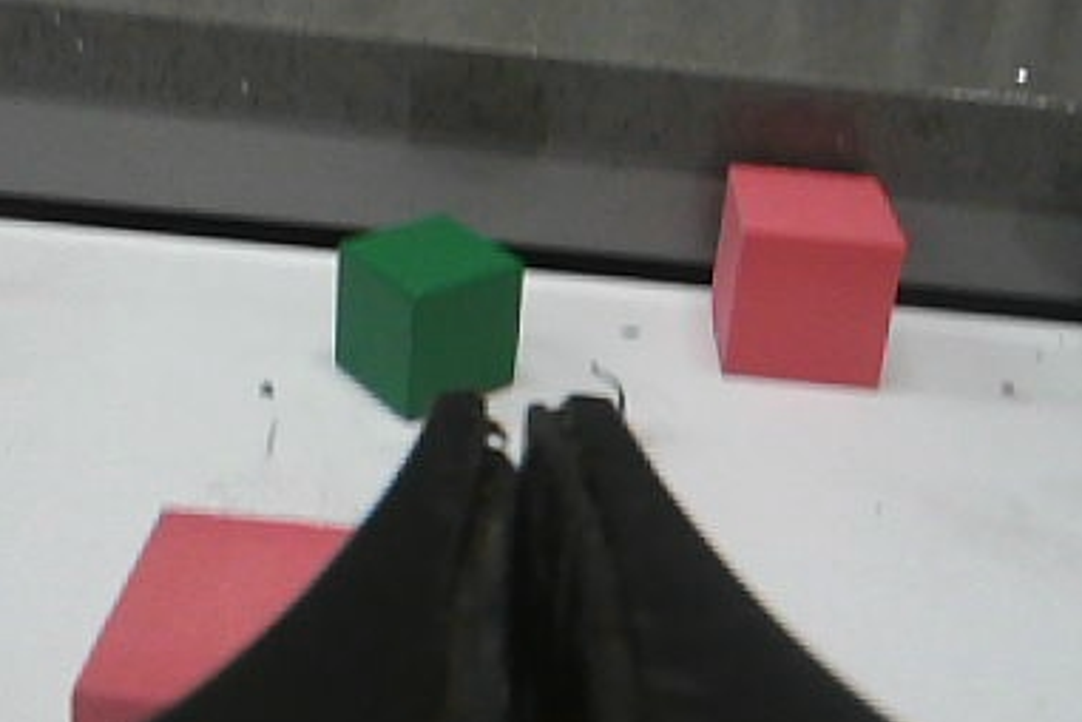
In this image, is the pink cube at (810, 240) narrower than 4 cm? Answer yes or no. No
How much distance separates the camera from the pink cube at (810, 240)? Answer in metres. 0.503 m
